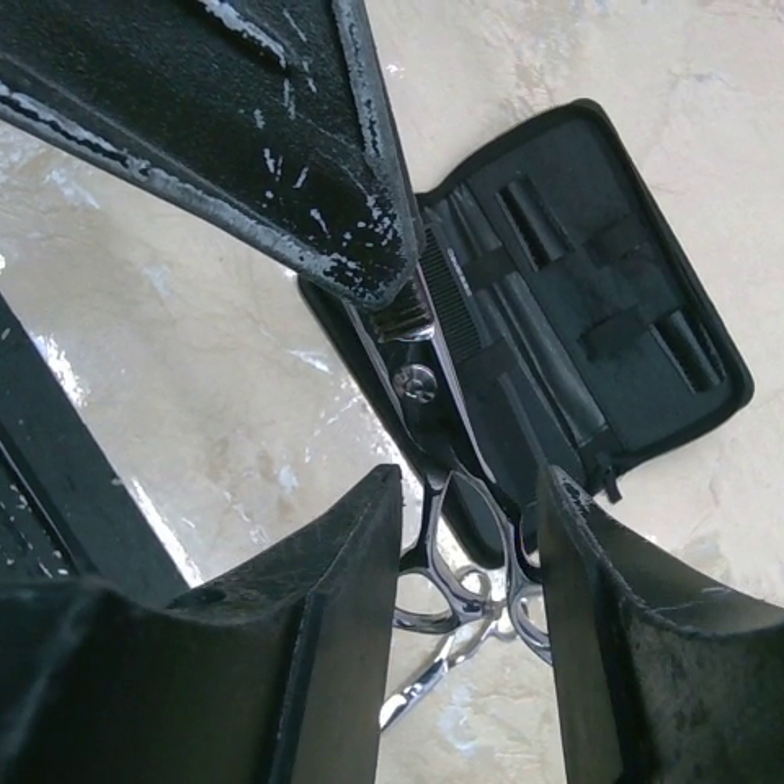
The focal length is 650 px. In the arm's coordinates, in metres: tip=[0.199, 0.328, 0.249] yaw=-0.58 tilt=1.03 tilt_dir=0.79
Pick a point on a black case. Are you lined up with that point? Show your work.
Black case: pixel (595, 355)
Going straight down, the gripper lands at: (469, 479)
Offset right in the image ≈ 0.150 m
Offset up in the image ≈ 0.078 m
Image right, in the arm's axes = (cos(yaw), sin(yaw)) = (cos(-0.58), sin(-0.58)) = (0.836, -0.548)
Image up, in the arm's axes = (-sin(yaw), cos(yaw)) = (0.548, 0.836)
Move = offset right × image right + offset up × image up = 0.150 × (0.836, -0.548) + 0.078 × (0.548, 0.836) = (0.168, -0.017) m
Goal = tip + move = (0.199, 0.328) + (0.168, -0.017) = (0.367, 0.311) m
Length of the move = √(0.168² + (-0.017)²) = 0.169 m
Lined up (within 0.02 m)? 0.169 ≥ 0.02, so no
